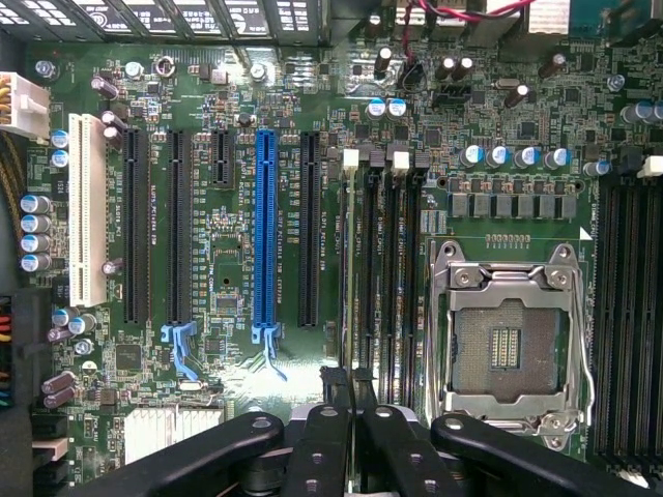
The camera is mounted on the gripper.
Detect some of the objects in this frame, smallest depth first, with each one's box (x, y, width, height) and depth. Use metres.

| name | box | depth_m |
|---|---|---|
| white power connector | [0, 71, 50, 73] | 0.173 |
| white PCI slot | [68, 114, 40, 194] | 0.182 |
| black RAM slot | [401, 152, 29, 256] | 0.185 |
| black PCIe slot | [359, 171, 22, 199] | 0.186 |
| blue PCIe slot | [252, 130, 29, 239] | 0.188 |
| black RAM slot | [210, 129, 25, 60] | 0.188 |
| black RAM slot | [121, 128, 29, 196] | 0.191 |
| black PCIe slot | [380, 174, 21, 230] | 0.191 |
| black PCIe slot | [166, 130, 26, 194] | 0.194 |
| black PCIe slot | [298, 131, 23, 196] | 0.194 |
| green computer motherboard | [26, 39, 637, 446] | 0.195 |
| black PCIe slot | [594, 187, 28, 268] | 0.196 |
| silver CPU socket | [425, 241, 170, 209] | 0.197 |
| black PCIe slot | [613, 191, 26, 263] | 0.198 |
| black RAM slot | [589, 177, 74, 301] | 0.199 |

